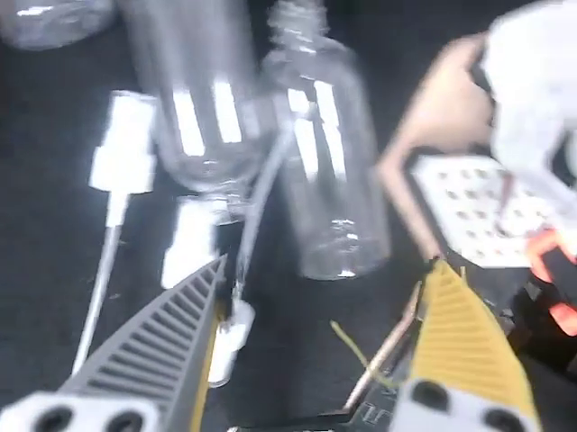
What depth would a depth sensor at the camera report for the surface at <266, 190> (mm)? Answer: 204 mm.
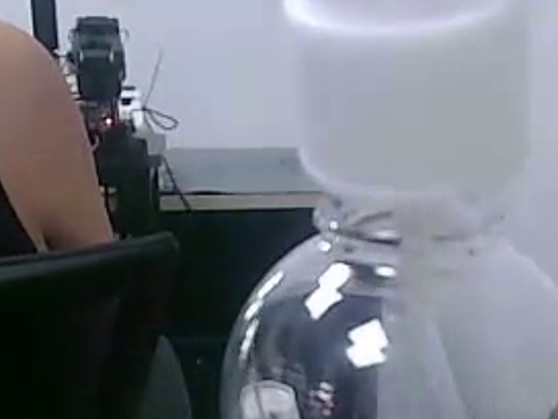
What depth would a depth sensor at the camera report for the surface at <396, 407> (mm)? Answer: 96 mm.
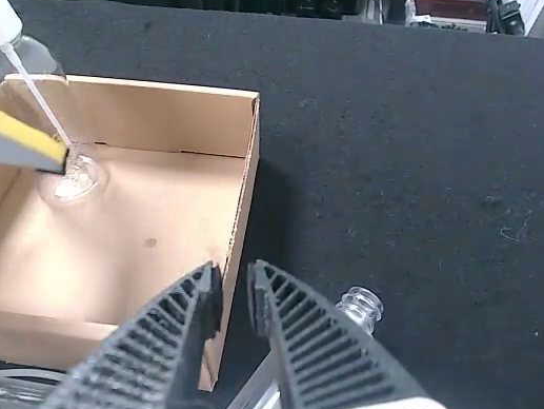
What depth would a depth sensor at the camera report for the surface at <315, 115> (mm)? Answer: 326 mm.
